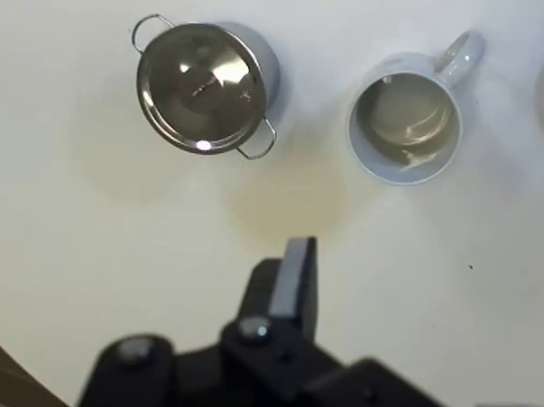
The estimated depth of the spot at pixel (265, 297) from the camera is 133 millimetres.
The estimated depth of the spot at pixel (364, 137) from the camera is 504 millimetres.
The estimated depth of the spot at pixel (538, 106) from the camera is 504 millimetres.
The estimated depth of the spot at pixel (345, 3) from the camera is 520 millimetres.
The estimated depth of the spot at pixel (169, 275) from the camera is 657 millimetres.
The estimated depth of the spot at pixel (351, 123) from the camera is 479 millimetres.
